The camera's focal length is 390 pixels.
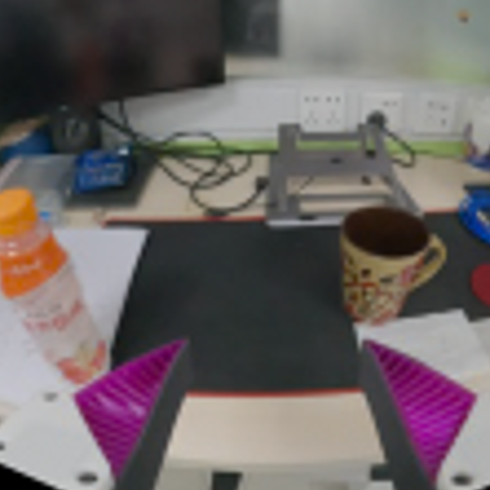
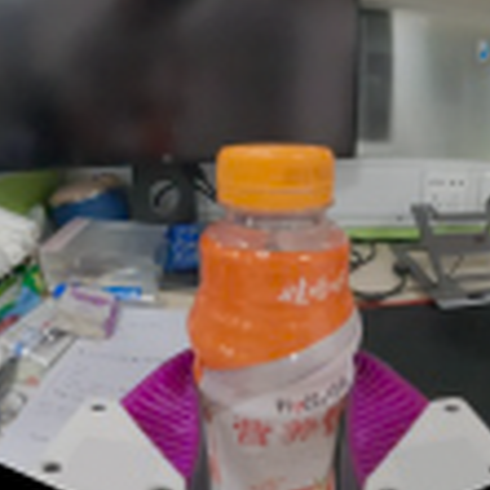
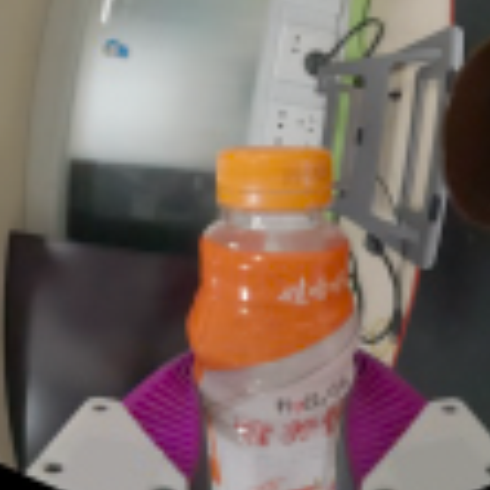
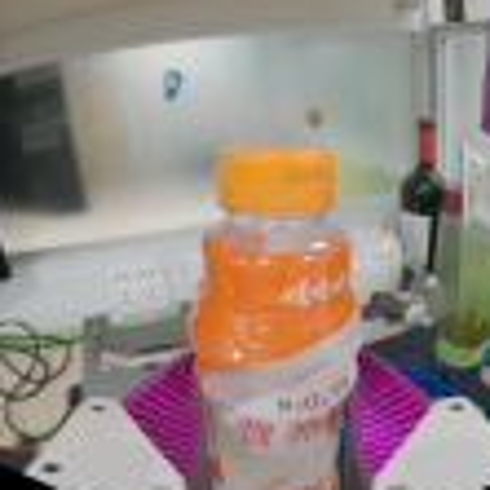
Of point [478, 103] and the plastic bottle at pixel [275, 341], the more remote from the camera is point [478, 103].
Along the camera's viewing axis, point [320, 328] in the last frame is 3.9 in out.
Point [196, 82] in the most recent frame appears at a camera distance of 18.5 in.
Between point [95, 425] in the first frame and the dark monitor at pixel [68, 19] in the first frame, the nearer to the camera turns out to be point [95, 425] in the first frame.
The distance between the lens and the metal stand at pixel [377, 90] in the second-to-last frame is 14.5 in.
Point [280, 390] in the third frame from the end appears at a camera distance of 3.9 in.
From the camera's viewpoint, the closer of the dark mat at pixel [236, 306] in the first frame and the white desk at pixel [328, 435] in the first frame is the white desk.
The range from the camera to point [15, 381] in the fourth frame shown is 19.1 in.
